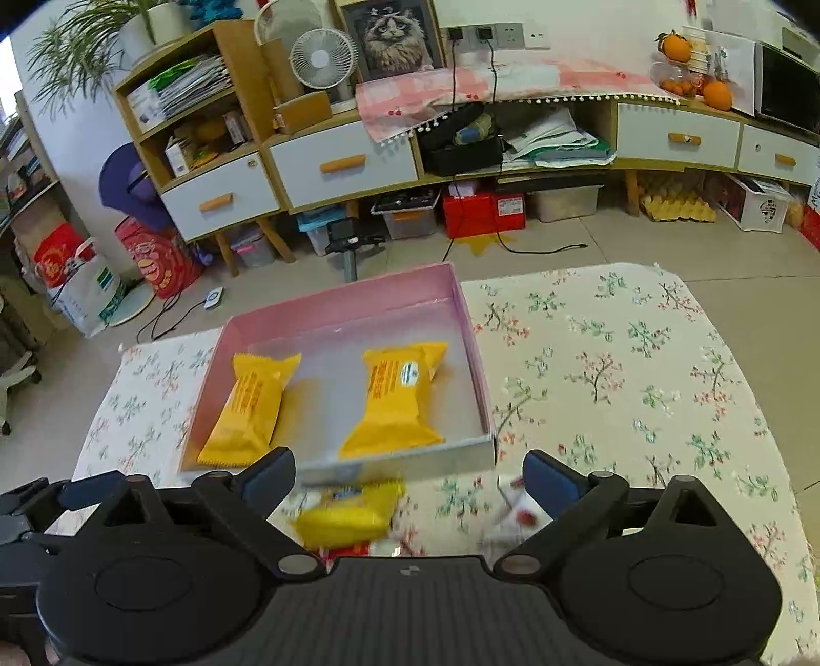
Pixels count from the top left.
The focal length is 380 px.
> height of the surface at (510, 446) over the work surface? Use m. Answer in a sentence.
It's 0.000 meters up.
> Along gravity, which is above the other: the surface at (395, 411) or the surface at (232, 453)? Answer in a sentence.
It's the surface at (395, 411).
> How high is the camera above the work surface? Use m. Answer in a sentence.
It's 0.254 meters up.
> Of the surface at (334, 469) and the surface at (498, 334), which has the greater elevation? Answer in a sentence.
It's the surface at (334, 469).
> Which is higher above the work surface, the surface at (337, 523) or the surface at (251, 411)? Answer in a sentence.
The surface at (337, 523) is higher.
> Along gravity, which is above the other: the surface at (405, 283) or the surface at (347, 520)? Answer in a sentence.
The surface at (347, 520) is higher.
